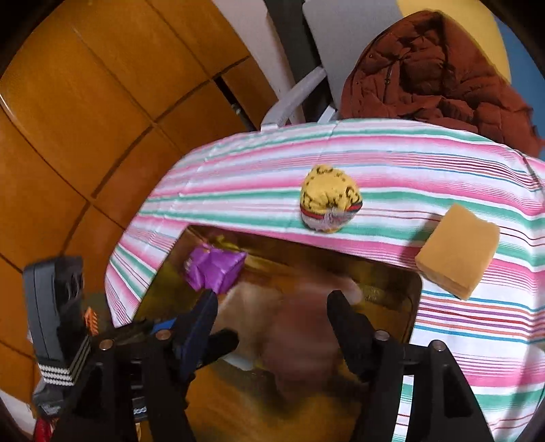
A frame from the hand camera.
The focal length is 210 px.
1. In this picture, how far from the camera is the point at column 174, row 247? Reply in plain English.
Estimated at 25.7cm.
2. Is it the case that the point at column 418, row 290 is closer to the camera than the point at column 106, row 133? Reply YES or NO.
YES.
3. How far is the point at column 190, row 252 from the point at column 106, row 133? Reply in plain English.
Straight line: 65.4cm.
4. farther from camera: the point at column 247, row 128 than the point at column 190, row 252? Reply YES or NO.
YES.
